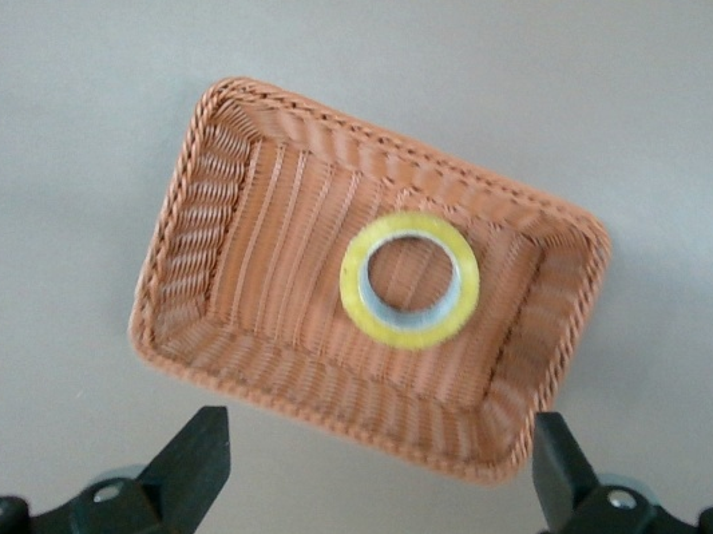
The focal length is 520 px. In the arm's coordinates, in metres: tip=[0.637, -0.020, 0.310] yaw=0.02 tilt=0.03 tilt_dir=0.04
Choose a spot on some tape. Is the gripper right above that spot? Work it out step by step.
Tape: at (397, 328)
Going straight down, the gripper lands at: (395, 283)
Gap right in the picture ≈ 0.002 m
Gap up in the picture ≈ -0.028 m
Picture right, in the arm's axes = (cos(yaw), sin(yaw)) = (cos(0.02), sin(0.02)) = (1.000, 0.020)
Picture up, in the arm's axes = (-sin(yaw), cos(yaw)) = (-0.020, 1.000)
Move = gap right × picture right + gap up × picture up = 0.002 × (1.000, 0.020) + (-0.028) × (-0.020, 1.000) = (0.003, -0.028) m
Goal = tip + move = (0.637, -0.020) + (0.003, -0.028) = (0.640, -0.048) m
Distance to move = √(0.003² + (-0.028)²) = 0.028 m
Lined up (within 0.02 m)? 0.028 ≥ 0.02, so no
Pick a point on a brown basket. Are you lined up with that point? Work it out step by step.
Brown basket: at (281, 177)
Going straight down, the gripper lands at: (395, 283)
Gap right in the picture ≈ -0.098 m
Gap up in the picture ≈ 0.098 m
Picture right, in the arm's axes = (cos(yaw), sin(yaw)) = (cos(0.02), sin(0.02)) = (1.000, 0.020)
Picture up, in the arm's axes = (-sin(yaw), cos(yaw)) = (-0.020, 1.000)
Move = gap right × picture right + gap up × picture up = -0.098 × (1.000, 0.020) + 0.098 × (-0.020, 1.000) = (-0.100, 0.096) m
Goal = tip + move = (0.637, -0.020) + (-0.100, 0.096) = (0.537, 0.076) m
Distance to move = √((-0.100)² + 0.096²) = 0.139 m
Lined up (within 0.02 m)? 0.139 ≥ 0.02, so no
